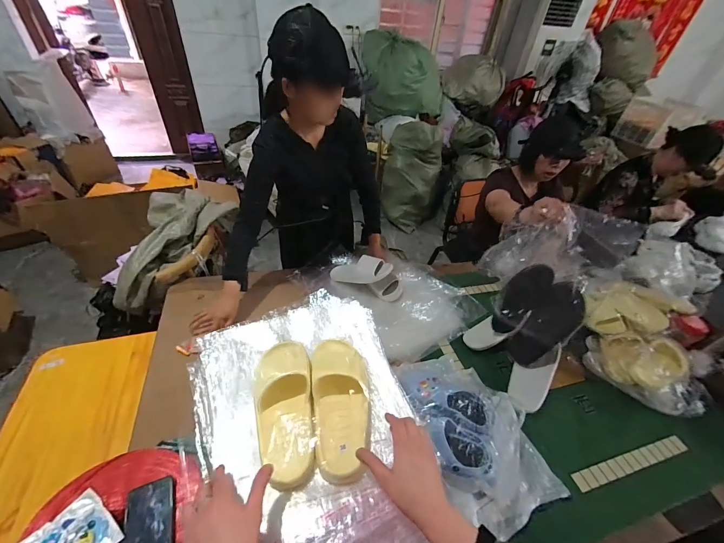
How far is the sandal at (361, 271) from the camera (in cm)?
114.4
